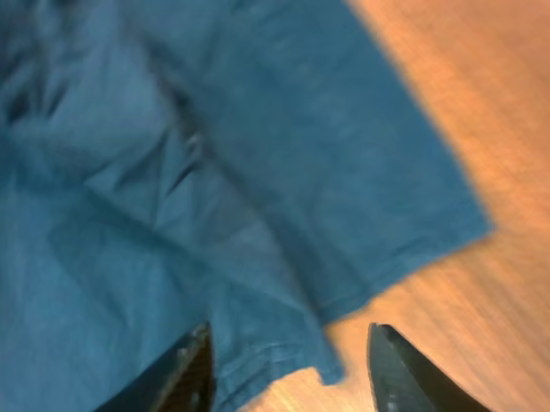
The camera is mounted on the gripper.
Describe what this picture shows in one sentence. A crumpled dark blue piece of fabric lies on an orange-brown wood-like surface, with two dark gripper fingers at the bottom edge.
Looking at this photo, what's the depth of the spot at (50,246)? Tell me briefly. The z-distance from the camera to the spot at (50,246) is 243 mm.
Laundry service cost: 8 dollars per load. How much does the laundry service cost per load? 8 dollars
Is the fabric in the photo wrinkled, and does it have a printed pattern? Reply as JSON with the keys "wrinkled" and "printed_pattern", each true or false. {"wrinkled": true, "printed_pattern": false}
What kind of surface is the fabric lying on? It is lying on an orange-brown surface that looks like wood.
